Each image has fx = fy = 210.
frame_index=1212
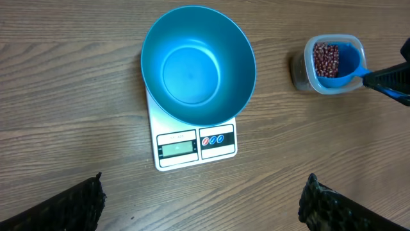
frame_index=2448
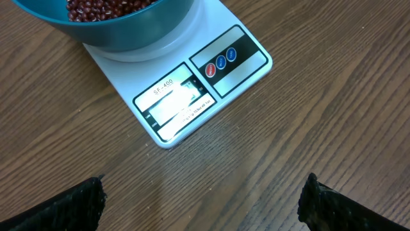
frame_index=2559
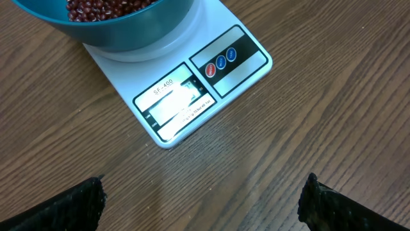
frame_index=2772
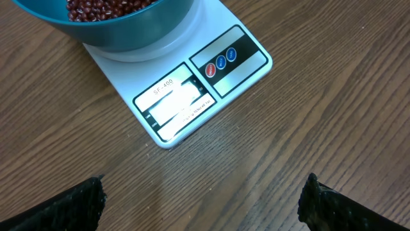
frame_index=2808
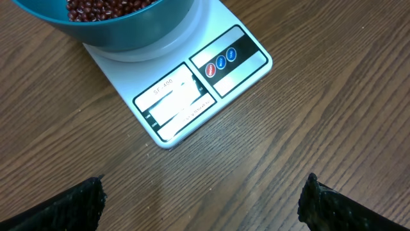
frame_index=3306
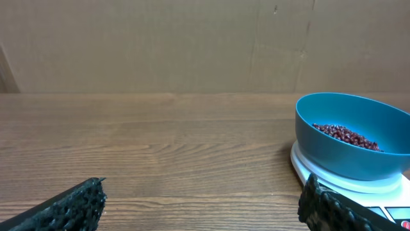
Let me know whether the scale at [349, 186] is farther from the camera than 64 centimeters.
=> no
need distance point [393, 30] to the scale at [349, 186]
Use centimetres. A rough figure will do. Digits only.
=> 54
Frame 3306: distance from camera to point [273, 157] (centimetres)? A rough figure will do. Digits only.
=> 37
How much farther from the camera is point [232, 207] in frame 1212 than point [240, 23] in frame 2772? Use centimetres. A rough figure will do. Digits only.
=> 17
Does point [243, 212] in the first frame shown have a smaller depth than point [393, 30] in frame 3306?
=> yes
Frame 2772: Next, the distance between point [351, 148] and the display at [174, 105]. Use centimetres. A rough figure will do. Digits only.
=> 19
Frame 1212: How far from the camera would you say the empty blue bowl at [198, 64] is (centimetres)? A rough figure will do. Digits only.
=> 35
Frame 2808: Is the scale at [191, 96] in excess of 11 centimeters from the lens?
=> yes
